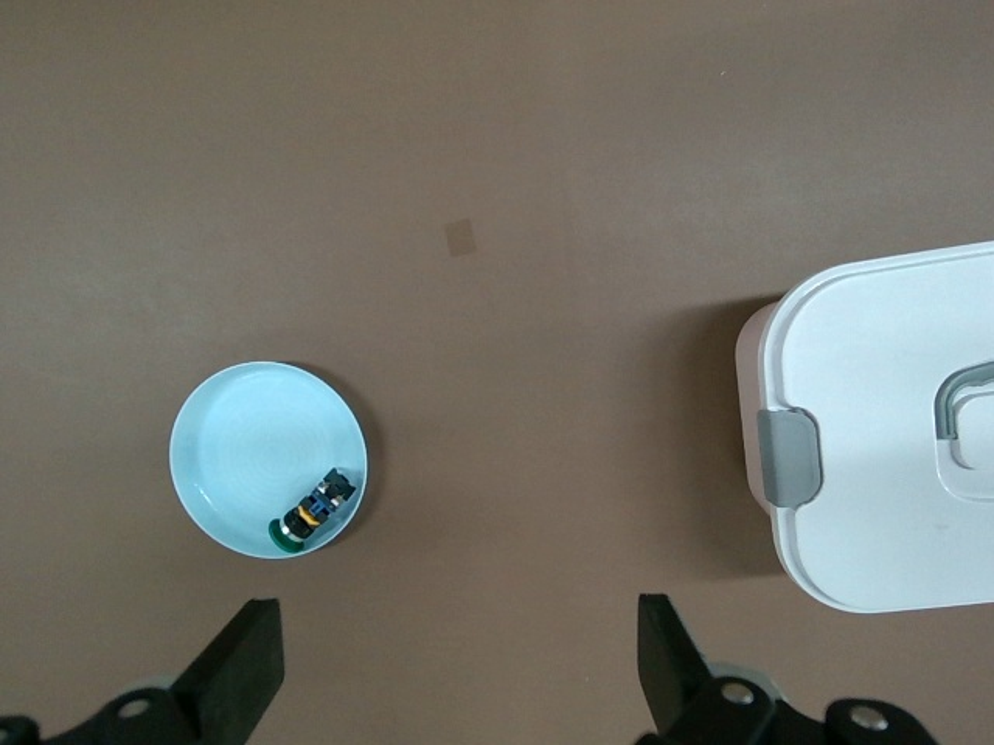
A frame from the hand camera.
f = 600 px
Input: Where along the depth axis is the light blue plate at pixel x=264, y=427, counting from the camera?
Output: About 56.3 centimeters
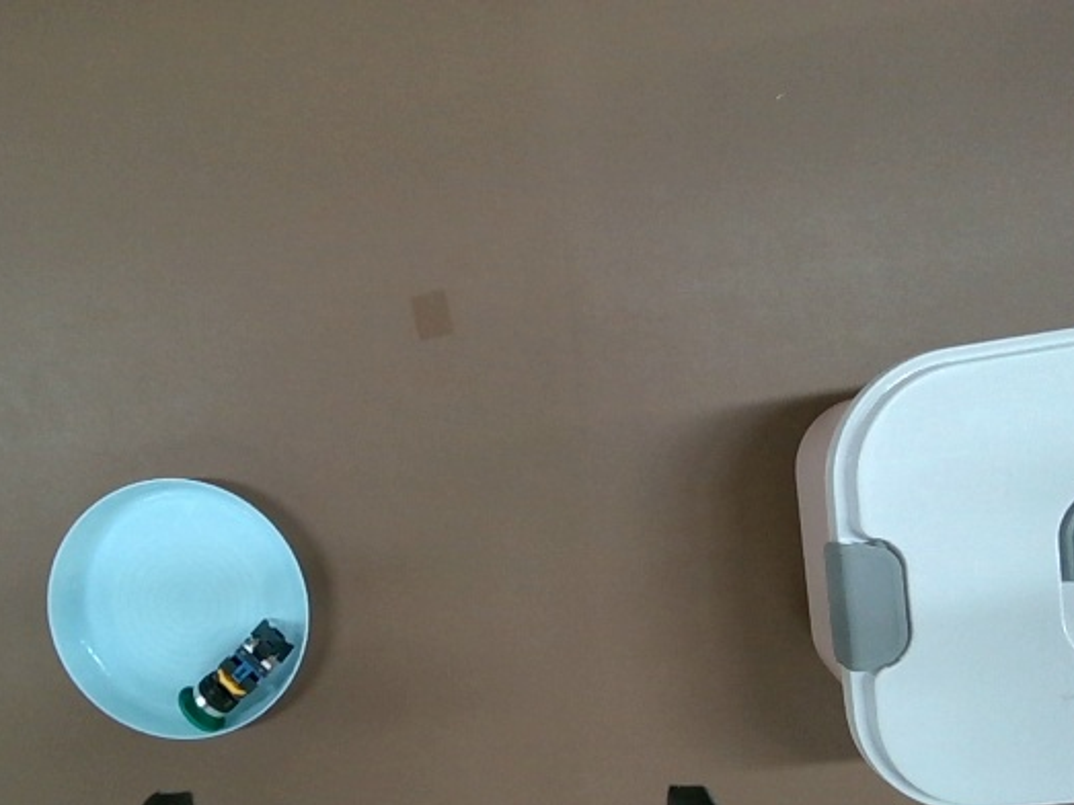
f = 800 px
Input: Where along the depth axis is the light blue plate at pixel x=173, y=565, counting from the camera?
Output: About 56.3 centimeters
